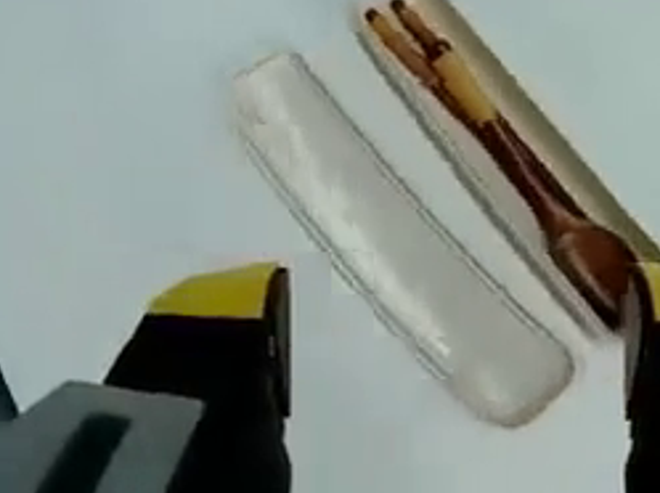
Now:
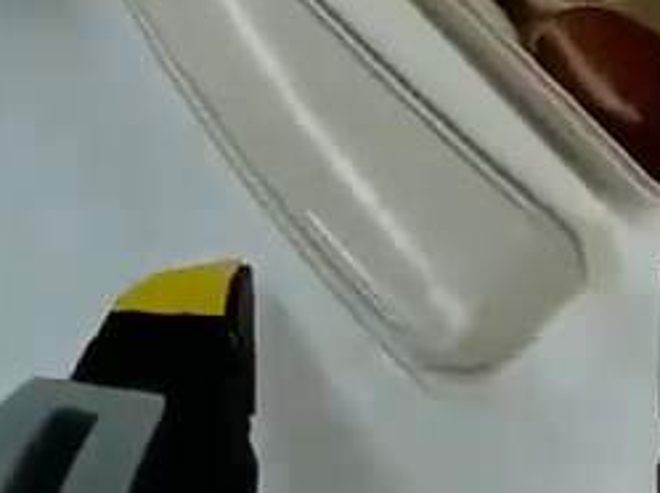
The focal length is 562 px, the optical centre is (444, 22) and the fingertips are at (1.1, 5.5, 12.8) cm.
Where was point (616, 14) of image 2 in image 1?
[609, 233]
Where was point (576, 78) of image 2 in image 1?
[579, 277]
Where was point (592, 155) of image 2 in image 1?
[584, 319]
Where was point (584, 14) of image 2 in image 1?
[589, 232]
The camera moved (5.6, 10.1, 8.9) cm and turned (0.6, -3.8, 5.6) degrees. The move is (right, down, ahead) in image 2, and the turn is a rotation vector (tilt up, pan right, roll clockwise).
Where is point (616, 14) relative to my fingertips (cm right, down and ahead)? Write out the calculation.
Match in image 1: (609, 233)
Lens distortion: too large to triangulate
Estimated depth ≈ 15.8 cm
Right of the camera ≈ 5.0 cm
Down from the camera ≈ -0.2 cm
From the fingertips = (right, down, depth) − fingertips = (5.0, -0.2, 15.8) − (1.1, 5.5, 12.8) = (3.9, -5.7, 3.0) cm
Between the fingers? no
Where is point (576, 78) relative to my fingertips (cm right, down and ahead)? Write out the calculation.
Match in image 1: (579, 277)
Lens distortion: too large to triangulate
Estimated depth ≈ 14.8 cm
Right of the camera = (x − centre x) × depth / focal length = (576 − 444) × 14.8 / 562 = 3.5 cm
Down from the camera = (y − centre y) × depth / focal length = (78 − 22) × 14.8 / 562 = 1.5 cm
From the fingertips = (right, down, depth) − fingertips = (3.5, 1.5, 14.8) − (1.1, 5.5, 12.8) = (2.4, -4.0, 2.0) cm
Between the fingers? no
